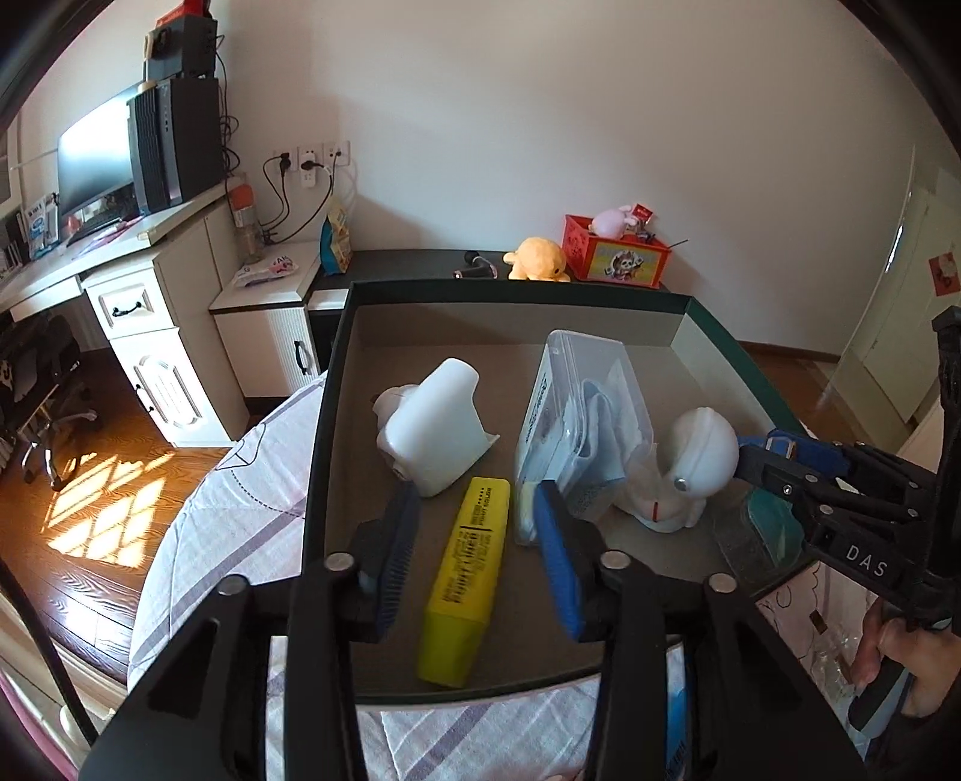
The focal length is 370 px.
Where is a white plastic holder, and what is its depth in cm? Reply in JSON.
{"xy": [432, 420], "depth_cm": 15.8}
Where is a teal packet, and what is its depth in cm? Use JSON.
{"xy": [772, 531], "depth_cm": 13.1}
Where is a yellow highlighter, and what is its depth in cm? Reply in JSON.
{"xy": [465, 577], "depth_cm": 13.4}
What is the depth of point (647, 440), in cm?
11.2
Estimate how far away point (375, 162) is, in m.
0.94
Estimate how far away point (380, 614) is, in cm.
6.4
